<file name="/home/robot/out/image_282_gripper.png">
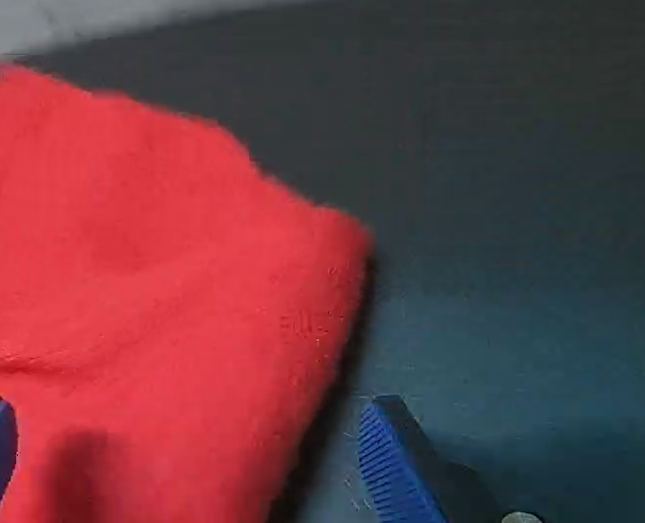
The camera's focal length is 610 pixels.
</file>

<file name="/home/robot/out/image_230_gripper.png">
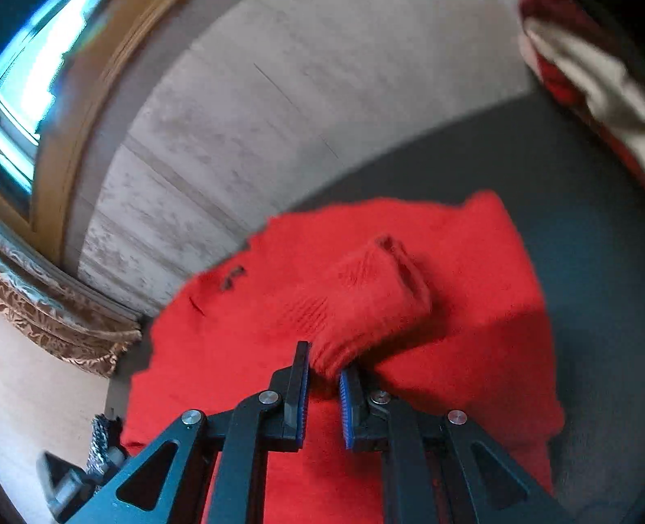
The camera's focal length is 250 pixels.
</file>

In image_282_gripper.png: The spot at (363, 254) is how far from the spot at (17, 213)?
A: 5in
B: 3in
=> A
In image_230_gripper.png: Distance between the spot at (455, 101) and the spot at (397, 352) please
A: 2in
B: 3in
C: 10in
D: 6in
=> C
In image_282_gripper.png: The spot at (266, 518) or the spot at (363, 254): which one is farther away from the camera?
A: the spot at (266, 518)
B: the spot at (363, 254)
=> B
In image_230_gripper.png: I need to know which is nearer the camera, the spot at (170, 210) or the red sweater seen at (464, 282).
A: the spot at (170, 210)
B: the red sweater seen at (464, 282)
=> B
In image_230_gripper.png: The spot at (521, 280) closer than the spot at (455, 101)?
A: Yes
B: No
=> A
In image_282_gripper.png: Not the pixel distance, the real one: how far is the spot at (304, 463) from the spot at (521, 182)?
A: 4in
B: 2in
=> A
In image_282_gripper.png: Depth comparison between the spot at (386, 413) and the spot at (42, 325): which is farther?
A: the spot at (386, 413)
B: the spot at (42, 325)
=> B
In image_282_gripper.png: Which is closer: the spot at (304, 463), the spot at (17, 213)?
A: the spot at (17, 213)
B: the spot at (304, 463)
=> B
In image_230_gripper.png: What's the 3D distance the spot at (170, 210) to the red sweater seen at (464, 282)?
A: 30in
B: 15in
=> B
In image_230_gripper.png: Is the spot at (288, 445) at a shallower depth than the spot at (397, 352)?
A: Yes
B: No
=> A
